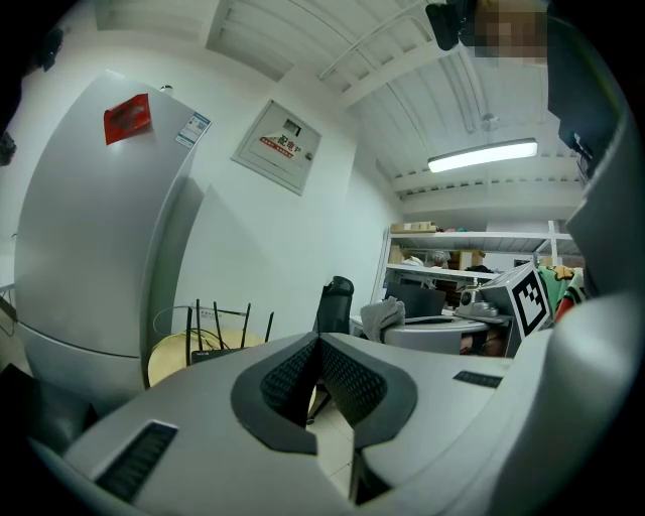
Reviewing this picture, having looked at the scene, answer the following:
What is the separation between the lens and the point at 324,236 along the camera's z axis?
1.12 metres

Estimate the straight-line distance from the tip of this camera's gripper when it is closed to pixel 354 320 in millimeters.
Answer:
1552

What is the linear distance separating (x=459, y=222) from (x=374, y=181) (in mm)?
1869

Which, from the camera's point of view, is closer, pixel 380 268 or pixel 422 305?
pixel 422 305

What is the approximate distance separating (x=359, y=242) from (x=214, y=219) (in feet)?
4.93

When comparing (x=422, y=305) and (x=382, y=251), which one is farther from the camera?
(x=382, y=251)

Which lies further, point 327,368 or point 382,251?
point 382,251

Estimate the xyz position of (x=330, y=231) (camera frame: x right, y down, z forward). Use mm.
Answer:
(78, -175, 1155)

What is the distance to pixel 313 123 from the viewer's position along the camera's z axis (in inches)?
39.42

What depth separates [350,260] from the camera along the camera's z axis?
1687mm

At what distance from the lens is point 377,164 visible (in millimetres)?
2031

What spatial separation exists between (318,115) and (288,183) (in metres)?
0.77

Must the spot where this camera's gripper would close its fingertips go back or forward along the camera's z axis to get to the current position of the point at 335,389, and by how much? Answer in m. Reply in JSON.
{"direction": "back", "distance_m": 0.032}

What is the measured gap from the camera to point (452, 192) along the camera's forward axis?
6.637 ft

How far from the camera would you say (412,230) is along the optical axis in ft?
5.88

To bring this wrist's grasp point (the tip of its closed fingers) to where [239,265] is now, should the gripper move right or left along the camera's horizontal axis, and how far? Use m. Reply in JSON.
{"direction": "left", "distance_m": 0.446}

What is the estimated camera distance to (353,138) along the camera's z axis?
4.276 ft

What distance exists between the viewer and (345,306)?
1.43m

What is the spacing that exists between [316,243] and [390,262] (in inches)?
54.94

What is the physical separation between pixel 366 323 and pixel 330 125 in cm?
154.9

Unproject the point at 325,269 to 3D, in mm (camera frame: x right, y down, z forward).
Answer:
(39, 119, 1144)

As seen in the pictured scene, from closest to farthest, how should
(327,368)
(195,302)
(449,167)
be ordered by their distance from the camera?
(327,368) < (195,302) < (449,167)

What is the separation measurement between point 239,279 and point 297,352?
0.81 m

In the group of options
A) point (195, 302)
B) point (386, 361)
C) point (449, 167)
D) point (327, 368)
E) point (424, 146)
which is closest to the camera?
point (386, 361)

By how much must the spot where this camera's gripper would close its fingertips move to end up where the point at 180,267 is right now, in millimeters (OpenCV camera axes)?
(-680, 13, 470)

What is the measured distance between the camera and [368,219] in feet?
6.19

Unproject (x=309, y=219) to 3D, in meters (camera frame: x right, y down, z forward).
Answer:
(-0.070, -0.243, 1.037)
